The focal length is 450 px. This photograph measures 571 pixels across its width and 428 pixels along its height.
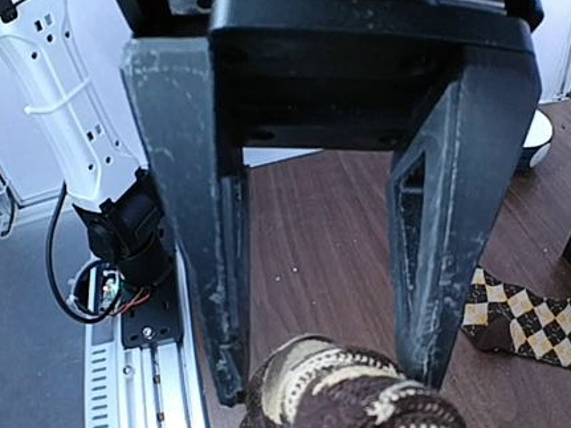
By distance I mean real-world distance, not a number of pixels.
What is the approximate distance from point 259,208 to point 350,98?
0.47 meters

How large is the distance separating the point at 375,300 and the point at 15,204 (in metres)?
0.57

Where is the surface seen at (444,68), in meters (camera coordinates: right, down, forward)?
(0.034, -0.032, 0.090)

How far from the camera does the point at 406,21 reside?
0.258ft

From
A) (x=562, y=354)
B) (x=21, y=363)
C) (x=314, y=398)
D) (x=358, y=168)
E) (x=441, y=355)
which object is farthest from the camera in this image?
(x=358, y=168)

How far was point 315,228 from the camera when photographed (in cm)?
54.6

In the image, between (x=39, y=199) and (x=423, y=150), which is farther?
(x=39, y=199)

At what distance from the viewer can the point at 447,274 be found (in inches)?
3.42

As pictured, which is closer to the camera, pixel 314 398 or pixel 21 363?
pixel 314 398

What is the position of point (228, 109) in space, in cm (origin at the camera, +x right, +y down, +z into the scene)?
(-1.3, -2.4, 10.1)

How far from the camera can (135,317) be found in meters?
0.47

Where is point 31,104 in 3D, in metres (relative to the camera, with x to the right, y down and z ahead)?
(-0.214, -0.089, 0.328)

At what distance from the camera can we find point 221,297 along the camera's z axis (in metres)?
0.09

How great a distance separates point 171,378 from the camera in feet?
1.40

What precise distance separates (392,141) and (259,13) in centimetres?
6.8

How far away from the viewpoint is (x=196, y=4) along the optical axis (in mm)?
91

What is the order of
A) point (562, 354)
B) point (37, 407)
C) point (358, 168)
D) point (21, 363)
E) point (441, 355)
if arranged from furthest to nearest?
point (358, 168)
point (21, 363)
point (37, 407)
point (562, 354)
point (441, 355)

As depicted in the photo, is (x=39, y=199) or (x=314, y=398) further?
(x=39, y=199)

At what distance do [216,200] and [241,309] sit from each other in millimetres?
26

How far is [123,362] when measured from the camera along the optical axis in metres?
0.44

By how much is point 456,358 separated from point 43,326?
0.47 m

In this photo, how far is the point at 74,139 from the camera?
0.36m

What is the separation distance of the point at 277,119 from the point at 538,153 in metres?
0.52
